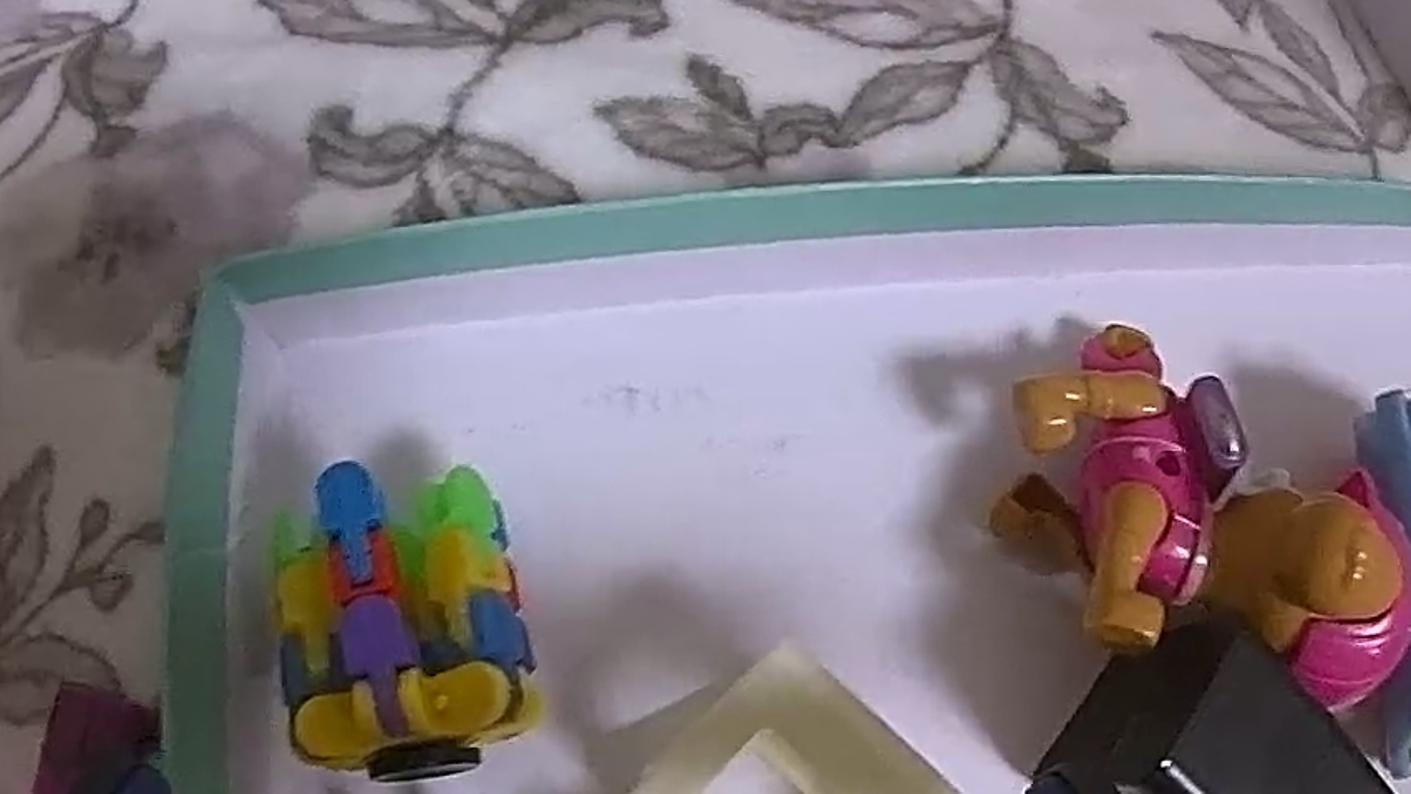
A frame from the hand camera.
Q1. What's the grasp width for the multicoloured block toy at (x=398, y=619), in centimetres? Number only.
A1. 3.6

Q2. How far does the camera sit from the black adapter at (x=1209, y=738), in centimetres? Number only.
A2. 11.6

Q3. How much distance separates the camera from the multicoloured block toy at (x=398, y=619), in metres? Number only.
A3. 0.134

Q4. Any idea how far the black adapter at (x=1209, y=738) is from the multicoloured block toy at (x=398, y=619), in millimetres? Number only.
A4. 112

